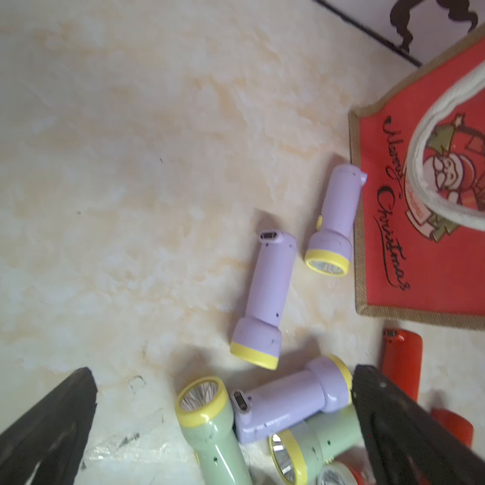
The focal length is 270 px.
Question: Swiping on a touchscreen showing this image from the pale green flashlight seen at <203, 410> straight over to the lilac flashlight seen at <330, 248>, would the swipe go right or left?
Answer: right

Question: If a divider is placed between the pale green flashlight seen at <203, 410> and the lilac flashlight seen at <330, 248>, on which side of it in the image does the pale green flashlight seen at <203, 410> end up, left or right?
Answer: left

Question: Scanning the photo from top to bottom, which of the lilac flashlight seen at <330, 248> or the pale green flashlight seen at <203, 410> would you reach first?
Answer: the lilac flashlight

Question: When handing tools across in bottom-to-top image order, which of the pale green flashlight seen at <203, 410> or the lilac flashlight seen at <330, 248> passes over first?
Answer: the pale green flashlight

